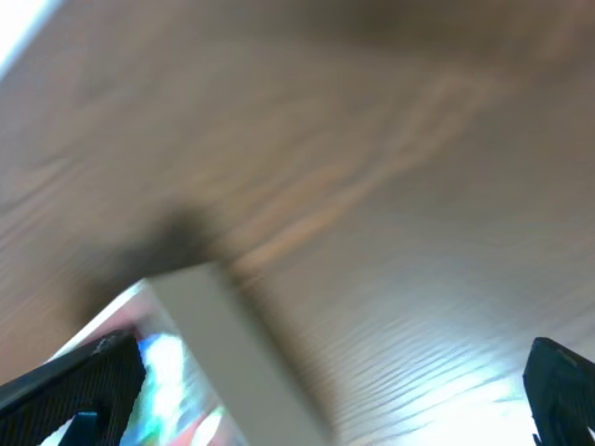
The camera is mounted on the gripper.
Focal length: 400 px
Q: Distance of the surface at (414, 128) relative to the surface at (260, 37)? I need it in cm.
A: About 14.9 cm apart.
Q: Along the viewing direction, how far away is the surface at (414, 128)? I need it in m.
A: Close to 0.288 m.
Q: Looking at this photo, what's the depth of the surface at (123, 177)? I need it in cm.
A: 39.7 cm from the camera.
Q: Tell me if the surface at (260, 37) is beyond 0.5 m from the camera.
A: no
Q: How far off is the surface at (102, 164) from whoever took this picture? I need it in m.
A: 0.406 m from the camera.
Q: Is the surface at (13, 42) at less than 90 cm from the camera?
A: yes
